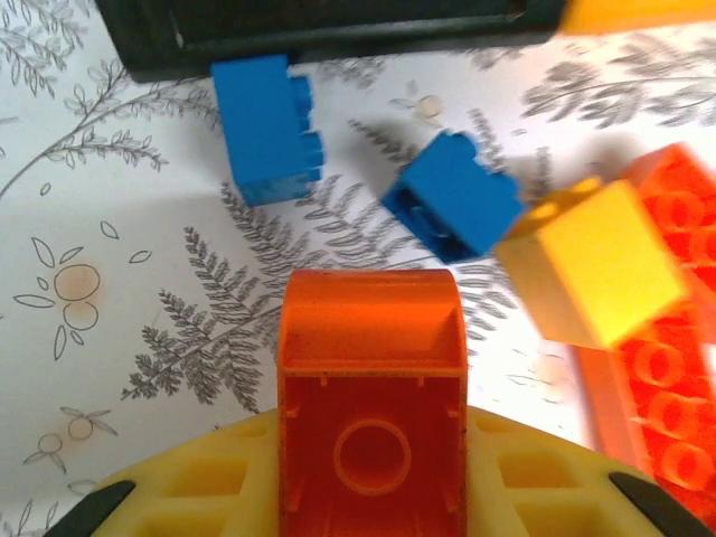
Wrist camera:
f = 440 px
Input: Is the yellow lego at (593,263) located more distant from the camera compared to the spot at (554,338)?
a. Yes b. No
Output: b
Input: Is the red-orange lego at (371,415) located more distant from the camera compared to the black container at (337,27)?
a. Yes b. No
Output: b
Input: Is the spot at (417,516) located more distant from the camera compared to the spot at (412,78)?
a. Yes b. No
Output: b
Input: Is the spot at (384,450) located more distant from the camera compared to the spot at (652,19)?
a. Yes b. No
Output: b
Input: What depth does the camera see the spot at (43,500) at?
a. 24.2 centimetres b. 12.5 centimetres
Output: b
